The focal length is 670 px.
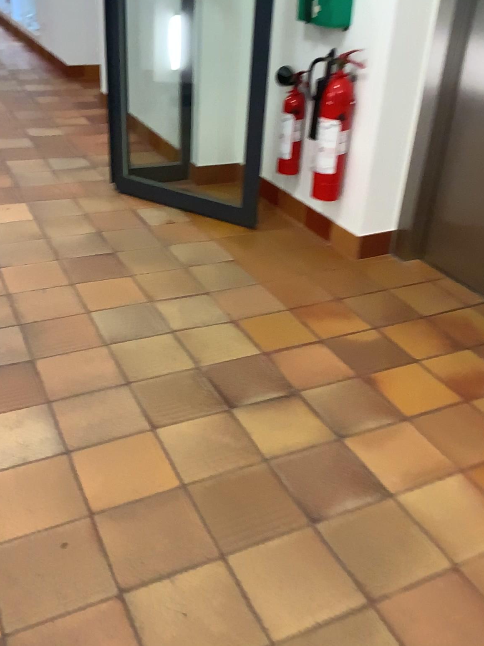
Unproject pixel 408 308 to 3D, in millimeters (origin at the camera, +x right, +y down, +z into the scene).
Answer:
(685, -59, 2746)

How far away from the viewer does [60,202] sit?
3535 millimetres

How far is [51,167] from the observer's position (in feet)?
13.1

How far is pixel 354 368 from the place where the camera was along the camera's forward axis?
92.5 inches

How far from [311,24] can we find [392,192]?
0.87 metres

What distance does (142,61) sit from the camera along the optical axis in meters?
4.49

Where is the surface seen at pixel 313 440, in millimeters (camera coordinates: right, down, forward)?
(215, 348, 2005)

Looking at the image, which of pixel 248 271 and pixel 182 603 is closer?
pixel 182 603

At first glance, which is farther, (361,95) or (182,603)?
(361,95)

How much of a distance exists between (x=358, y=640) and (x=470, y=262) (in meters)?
1.93

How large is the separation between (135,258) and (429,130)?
4.68 ft

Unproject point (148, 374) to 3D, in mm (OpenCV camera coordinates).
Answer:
(-313, 171, 2235)

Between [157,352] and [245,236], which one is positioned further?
[245,236]

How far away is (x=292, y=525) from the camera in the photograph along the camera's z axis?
1.72m

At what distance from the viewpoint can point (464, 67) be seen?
270cm

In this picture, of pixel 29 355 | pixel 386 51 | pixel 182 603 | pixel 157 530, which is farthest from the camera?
pixel 386 51

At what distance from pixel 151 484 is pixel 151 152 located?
2822mm

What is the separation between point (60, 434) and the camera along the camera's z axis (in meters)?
1.96

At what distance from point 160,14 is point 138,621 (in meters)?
3.74

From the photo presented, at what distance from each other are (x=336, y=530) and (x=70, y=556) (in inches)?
25.6

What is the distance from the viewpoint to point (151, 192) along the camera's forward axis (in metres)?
3.67

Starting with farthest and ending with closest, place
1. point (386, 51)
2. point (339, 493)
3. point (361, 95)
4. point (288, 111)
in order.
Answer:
point (288, 111) → point (361, 95) → point (386, 51) → point (339, 493)

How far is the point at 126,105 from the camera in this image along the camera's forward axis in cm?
466
